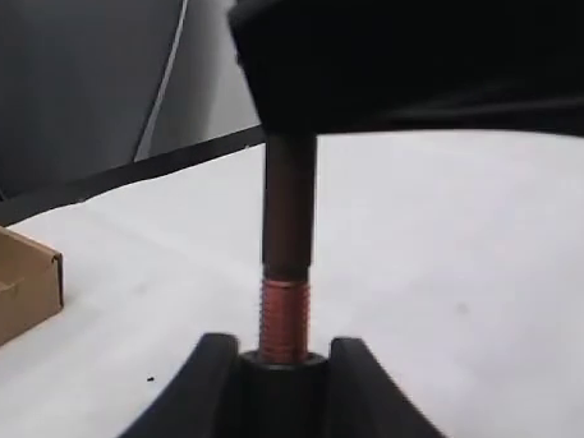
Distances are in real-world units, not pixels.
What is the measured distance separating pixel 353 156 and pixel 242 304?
312 millimetres

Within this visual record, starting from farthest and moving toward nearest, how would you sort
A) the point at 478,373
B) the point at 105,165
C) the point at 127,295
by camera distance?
the point at 105,165 → the point at 127,295 → the point at 478,373

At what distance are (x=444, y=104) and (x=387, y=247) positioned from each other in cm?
42.3

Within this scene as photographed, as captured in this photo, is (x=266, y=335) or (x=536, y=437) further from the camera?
(x=536, y=437)

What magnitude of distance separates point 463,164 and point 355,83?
2.016ft

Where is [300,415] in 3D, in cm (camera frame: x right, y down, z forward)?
(0.1, 3.2, 10.4)

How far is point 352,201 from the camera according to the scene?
1.926ft

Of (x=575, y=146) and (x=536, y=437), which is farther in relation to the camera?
(x=575, y=146)

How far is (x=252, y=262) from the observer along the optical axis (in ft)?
1.57

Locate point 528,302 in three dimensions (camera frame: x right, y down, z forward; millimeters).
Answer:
(162, 57, 442)

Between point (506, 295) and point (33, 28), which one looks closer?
point (506, 295)

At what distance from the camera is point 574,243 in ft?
1.72

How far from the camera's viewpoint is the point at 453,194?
0.60m

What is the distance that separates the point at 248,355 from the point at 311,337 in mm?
290

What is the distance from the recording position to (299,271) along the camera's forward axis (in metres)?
0.11

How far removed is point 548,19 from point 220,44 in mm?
886

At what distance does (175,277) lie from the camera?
45.6 centimetres

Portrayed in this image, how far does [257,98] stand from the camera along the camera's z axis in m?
0.09

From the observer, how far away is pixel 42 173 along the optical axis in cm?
104.4

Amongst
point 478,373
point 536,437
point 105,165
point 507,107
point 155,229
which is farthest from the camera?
point 105,165

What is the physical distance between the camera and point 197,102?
3.264 feet

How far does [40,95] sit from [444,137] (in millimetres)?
660

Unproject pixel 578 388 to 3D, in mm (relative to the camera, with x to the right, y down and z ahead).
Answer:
(160, 95, 364)
